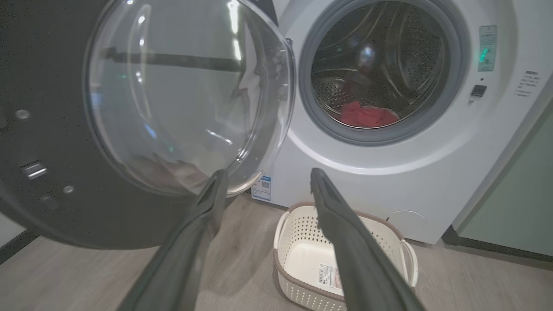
Query: Camera-to-point (101, 114) range (millimeters)?
Result: 197 mm, roughly.
Query: So how far away from us is point (362, 44) in this picture (millimeters)?
Result: It's about 711 mm away.
Query: Compare point (285, 289) with the drum at pixel (379, 56): which one is closer to the camera?
Result: The nearer one is point (285, 289).
